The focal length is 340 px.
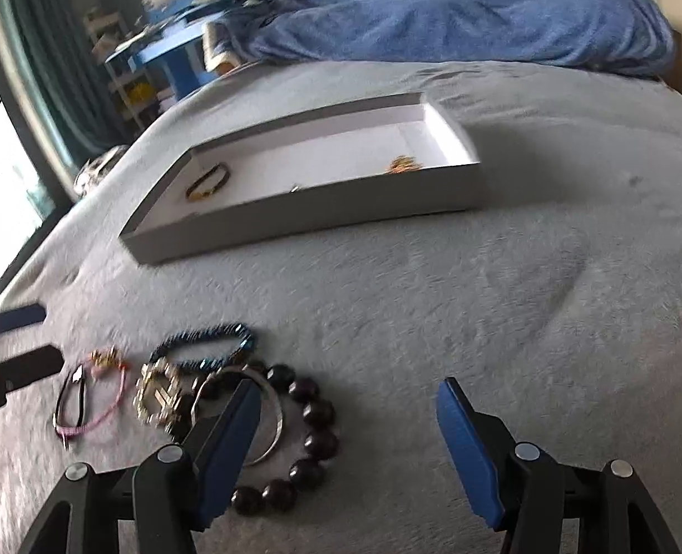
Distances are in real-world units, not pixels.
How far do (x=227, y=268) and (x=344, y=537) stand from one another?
0.632 ft

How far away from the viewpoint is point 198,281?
0.784 ft

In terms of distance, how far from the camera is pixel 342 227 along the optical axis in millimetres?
244

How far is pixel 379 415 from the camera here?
14.2 centimetres

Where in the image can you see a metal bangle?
[266, 421]

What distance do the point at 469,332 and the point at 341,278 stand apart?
83mm

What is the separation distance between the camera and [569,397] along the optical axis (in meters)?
0.123

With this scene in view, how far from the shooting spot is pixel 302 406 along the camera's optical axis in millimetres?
154

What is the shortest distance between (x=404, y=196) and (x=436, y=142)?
0.131 meters

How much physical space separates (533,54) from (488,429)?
0.908 meters

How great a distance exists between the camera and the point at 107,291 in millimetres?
265

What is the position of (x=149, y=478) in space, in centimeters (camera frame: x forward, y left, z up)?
(5.9, 4.4, -4.4)

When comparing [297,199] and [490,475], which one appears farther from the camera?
[297,199]

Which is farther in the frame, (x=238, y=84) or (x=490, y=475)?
(x=238, y=84)

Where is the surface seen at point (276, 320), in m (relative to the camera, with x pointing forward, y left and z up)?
(0.196, 0.037, -0.025)

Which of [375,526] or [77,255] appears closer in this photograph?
[375,526]

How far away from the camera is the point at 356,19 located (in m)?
0.779

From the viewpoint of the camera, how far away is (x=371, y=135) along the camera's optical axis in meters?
0.351
